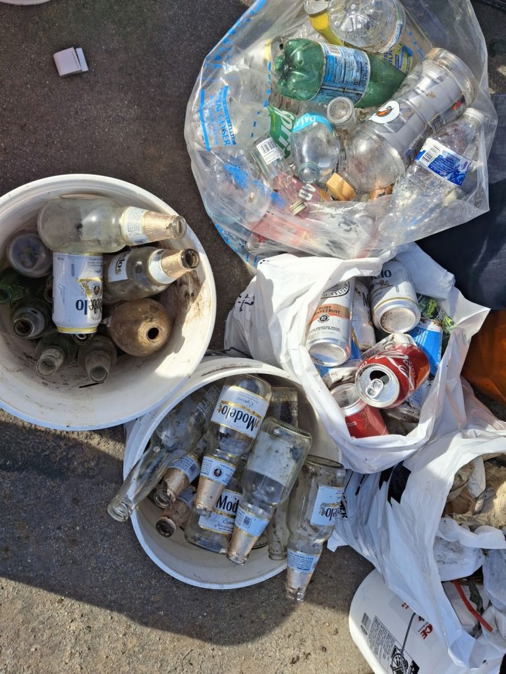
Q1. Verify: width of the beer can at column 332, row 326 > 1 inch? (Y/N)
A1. Y

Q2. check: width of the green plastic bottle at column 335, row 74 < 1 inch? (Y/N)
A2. N

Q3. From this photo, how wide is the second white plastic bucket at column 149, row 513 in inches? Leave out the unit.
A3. 11.7

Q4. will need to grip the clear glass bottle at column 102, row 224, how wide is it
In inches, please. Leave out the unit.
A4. 2.6

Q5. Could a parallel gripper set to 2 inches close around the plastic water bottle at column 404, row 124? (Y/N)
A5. N

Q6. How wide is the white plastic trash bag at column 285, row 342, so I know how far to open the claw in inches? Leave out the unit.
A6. 10.6

